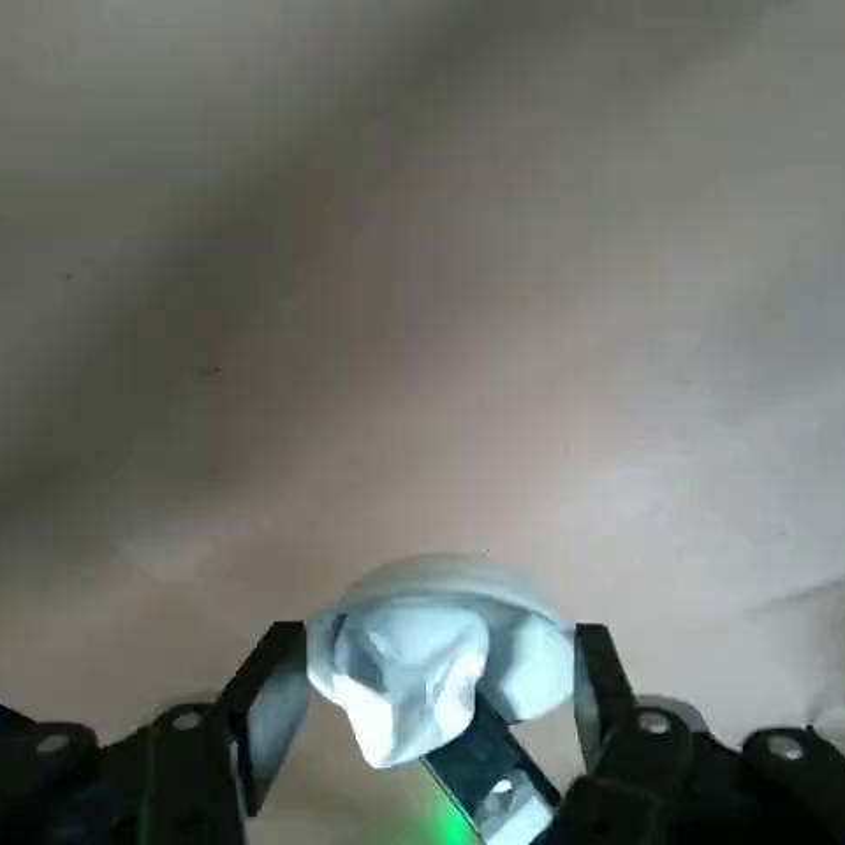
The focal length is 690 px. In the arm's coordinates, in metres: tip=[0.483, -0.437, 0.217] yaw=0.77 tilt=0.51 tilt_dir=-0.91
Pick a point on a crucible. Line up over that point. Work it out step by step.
Crucible: pixel (449, 574)
Where the gripper would land: (442, 653)
Gap right in the image ≈ 0.001 m
Gap up in the image ≈ 0.013 m
Image right, in the arm's axes = (cos(yaw), sin(yaw)) = (cos(0.77), sin(0.77)) = (0.718, 0.696)
Image up, in the arm's axes = (-sin(yaw), cos(yaw)) = (-0.696, 0.718)
Move = gap right × image right + gap up × image up = 0.001 × (0.718, 0.696) + 0.013 × (-0.696, 0.718) = (-0.008, 0.010) m
Goal = tip + move = (0.483, -0.437) + (-0.008, 0.010) = (0.475, -0.427) m
Distance to move = √((-0.008)² + 0.010²) = 0.013 m
Lined up before moving (within 0.02 m)? 0.013 < 0.02, so yes
